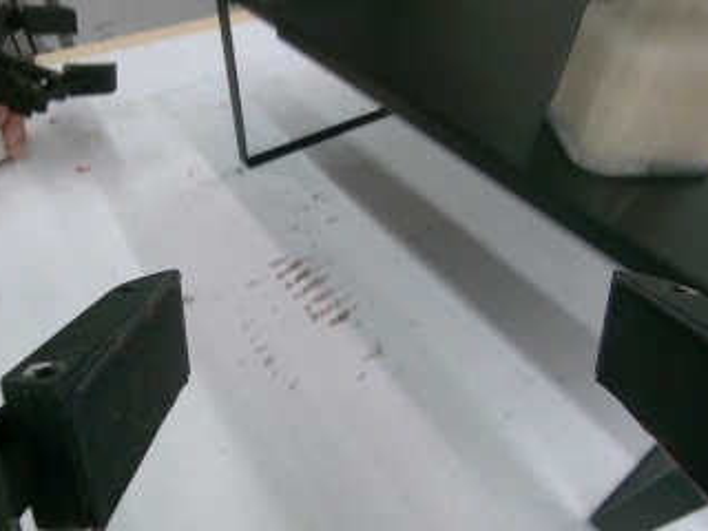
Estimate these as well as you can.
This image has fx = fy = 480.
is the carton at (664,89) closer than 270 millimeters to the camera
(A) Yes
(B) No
(A) Yes

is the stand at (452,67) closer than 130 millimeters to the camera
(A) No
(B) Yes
(A) No

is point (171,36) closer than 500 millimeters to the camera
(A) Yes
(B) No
(B) No

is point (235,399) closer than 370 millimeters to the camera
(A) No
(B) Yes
(B) Yes

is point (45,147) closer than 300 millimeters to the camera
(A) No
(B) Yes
(A) No

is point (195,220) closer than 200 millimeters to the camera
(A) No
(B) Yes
(A) No

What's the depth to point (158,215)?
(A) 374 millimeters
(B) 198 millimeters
(A) 374 millimeters

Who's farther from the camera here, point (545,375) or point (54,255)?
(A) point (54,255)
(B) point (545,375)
(A) point (54,255)

